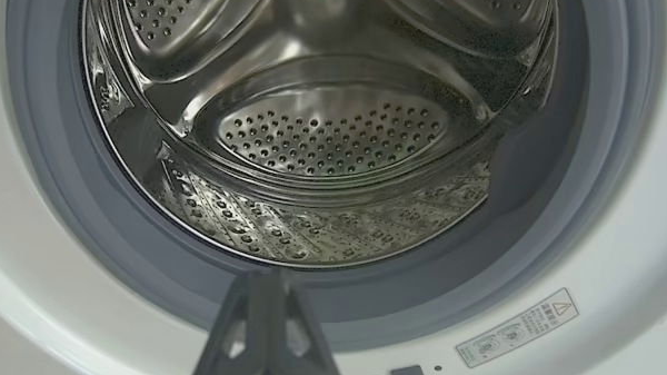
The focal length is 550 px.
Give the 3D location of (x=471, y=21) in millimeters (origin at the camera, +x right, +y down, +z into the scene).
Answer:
(152, -182, 656)

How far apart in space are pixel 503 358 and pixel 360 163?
1.375 feet

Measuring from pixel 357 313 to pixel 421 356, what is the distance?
2.29 inches

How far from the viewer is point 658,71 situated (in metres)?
0.296

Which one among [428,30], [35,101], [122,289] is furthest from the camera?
[428,30]

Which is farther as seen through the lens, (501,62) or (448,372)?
(501,62)

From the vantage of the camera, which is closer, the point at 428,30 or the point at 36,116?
the point at 36,116

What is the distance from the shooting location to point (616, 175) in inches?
12.62

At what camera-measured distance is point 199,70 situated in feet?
2.305

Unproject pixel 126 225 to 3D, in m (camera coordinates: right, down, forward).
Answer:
(-0.142, 0.026, 0.363)

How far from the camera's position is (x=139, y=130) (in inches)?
25.89

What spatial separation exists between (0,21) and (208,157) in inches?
18.47

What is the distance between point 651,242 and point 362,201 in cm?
44.9

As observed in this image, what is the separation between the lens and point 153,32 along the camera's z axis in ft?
2.237

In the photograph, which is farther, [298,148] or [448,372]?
[298,148]

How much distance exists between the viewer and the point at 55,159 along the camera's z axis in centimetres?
32.3

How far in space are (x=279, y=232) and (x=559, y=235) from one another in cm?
41.8

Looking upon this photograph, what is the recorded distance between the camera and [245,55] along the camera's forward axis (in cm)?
69.1

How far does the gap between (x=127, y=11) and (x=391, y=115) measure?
351mm

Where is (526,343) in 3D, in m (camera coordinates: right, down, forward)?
(0.132, 0.108, 0.382)

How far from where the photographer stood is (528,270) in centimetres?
35.5

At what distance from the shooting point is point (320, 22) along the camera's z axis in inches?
26.31

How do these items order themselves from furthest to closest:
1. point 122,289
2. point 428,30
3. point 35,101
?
point 428,30 → point 122,289 → point 35,101
